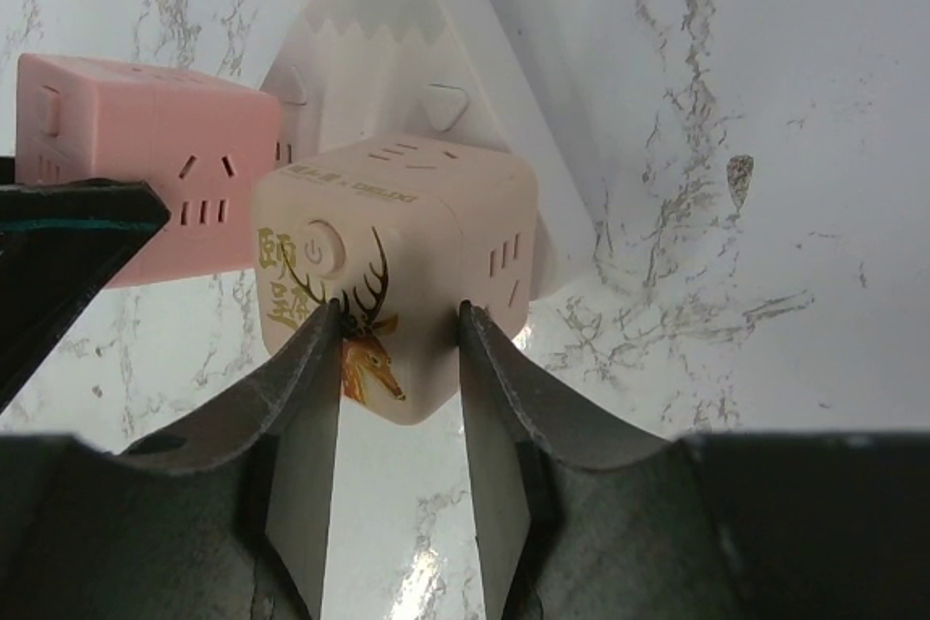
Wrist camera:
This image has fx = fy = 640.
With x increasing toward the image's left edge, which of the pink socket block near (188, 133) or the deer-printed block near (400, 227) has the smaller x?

the deer-printed block

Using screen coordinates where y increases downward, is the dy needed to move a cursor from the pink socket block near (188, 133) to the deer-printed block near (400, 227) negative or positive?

positive

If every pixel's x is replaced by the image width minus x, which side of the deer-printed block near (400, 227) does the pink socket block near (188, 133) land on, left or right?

right

